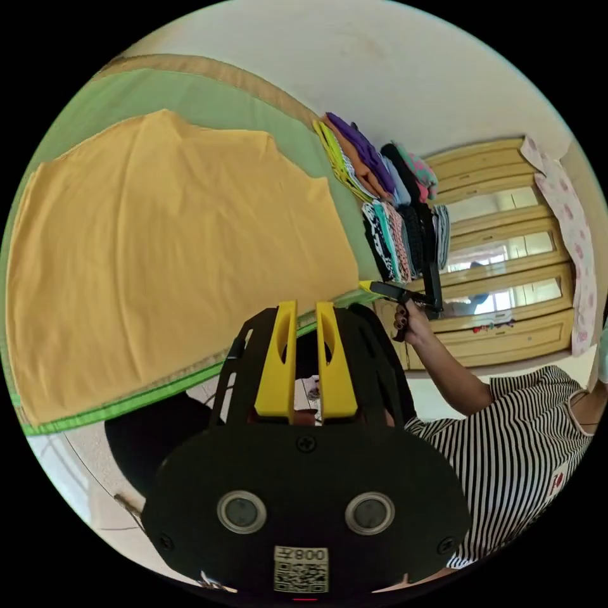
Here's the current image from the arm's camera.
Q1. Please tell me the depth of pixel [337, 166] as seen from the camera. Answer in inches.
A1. Pixel [337, 166] sits about 23.9 in away.

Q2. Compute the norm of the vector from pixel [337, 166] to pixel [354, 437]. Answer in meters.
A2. Roughly 0.871 m in a straight line.

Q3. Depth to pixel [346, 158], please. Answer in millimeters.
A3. I'd estimate 602 mm.

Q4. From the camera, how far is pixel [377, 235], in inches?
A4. 28.0 in, roughly.

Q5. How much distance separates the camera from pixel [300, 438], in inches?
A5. Around 1.9 in.

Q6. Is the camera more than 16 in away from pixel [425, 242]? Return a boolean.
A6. true

